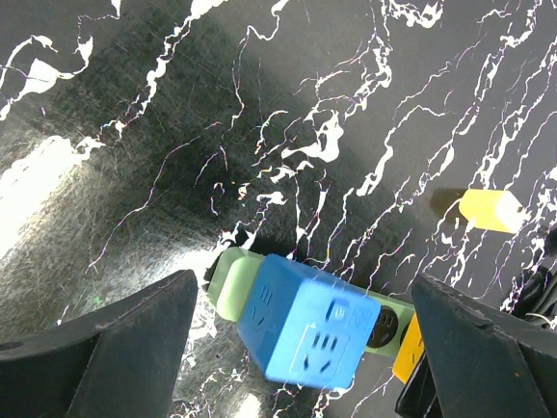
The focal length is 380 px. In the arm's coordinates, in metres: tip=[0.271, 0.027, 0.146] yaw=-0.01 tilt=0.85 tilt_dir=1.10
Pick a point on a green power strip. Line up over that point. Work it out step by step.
Green power strip: pixel (238, 265)
Where the gripper would land: (220, 239)
Gap right in the image ≈ 0.004 m
Gap up in the image ≈ -0.014 m
Image right, in the arm's axes = (cos(yaw), sin(yaw)) = (cos(-0.01), sin(-0.01)) = (1.000, -0.010)
Image up, in the arm's axes = (-sin(yaw), cos(yaw)) = (0.010, 1.000)
Move = gap right × image right + gap up × image up = 0.004 × (1.000, -0.010) + (-0.014) × (0.010, 1.000) = (0.004, -0.014) m
Goal = tip + move = (0.271, 0.027) + (0.004, -0.014) = (0.275, 0.013) m
Distance to move = √(0.004² + (-0.014)²) = 0.015 m
Lined up to begin with (within 0.02 m)? 0.015 < 0.02, so yes
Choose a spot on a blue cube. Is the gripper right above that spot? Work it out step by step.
Blue cube: pixel (306, 323)
Where the gripper would land: (220, 239)
Gap right in the image ≈ 0.025 m
Gap up in the image ≈ -0.037 m
Image right, in the arm's axes = (cos(yaw), sin(yaw)) = (cos(-0.01), sin(-0.01)) = (1.000, -0.010)
Image up, in the arm's axes = (-sin(yaw), cos(yaw)) = (0.010, 1.000)
Move = gap right × image right + gap up × image up = 0.025 × (1.000, -0.010) + (-0.037) × (0.010, 1.000) = (0.025, -0.037) m
Goal = tip + move = (0.271, 0.027) + (0.025, -0.037) = (0.296, -0.010) m
Distance to move = √(0.025² + (-0.037)²) = 0.045 m
Lined up (within 0.02 m)? 0.045 ≥ 0.02, so no
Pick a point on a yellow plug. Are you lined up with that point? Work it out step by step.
Yellow plug: pixel (411, 347)
Where the gripper would land: (220, 239)
Gap right in the image ≈ 0.135 m
Gap up in the image ≈ -0.086 m
Image right, in the arm's axes = (cos(yaw), sin(yaw)) = (cos(-0.01), sin(-0.01)) = (1.000, -0.010)
Image up, in the arm's axes = (-sin(yaw), cos(yaw)) = (0.010, 1.000)
Move = gap right × image right + gap up × image up = 0.135 × (1.000, -0.010) + (-0.086) × (0.010, 1.000) = (0.134, -0.087) m
Goal = tip + move = (0.271, 0.027) + (0.134, -0.087) = (0.405, -0.060) m
Distance to move = √(0.134² + (-0.087)²) = 0.160 m
Lined up (within 0.02 m)? 0.160 ≥ 0.02, so no
